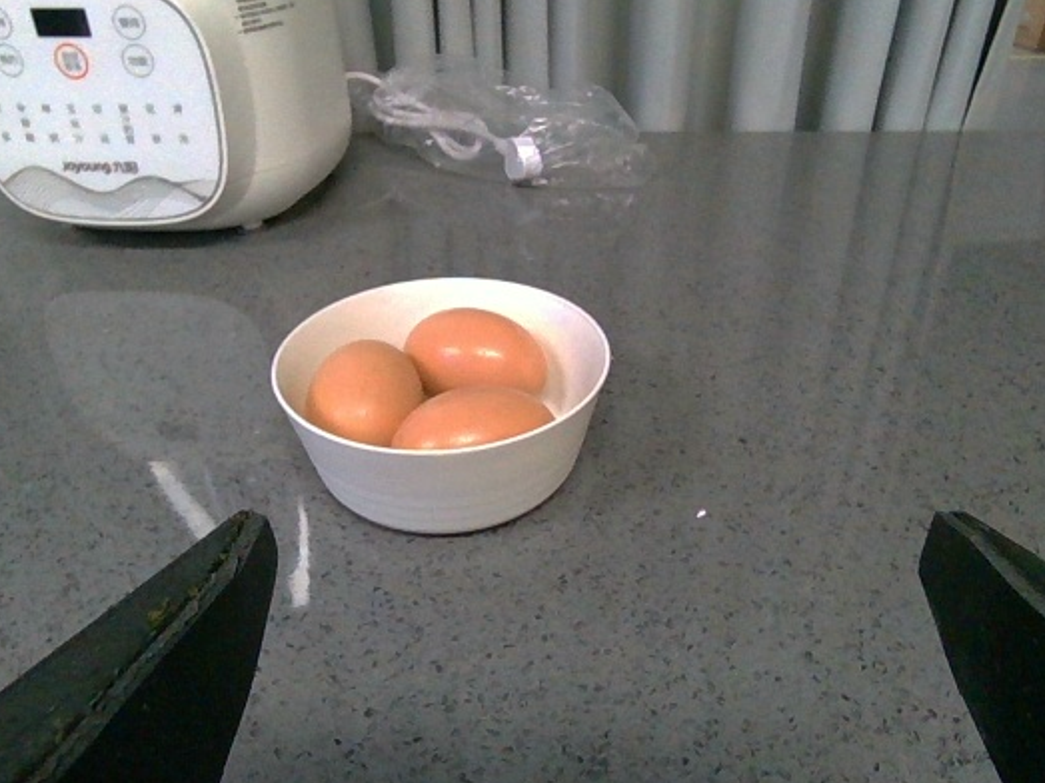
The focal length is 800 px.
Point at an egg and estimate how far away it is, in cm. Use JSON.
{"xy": [466, 416], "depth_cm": 25.3}
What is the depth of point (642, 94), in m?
0.72
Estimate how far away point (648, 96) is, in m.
0.72
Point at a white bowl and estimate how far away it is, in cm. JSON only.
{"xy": [452, 490], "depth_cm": 24.5}
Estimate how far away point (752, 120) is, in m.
0.72
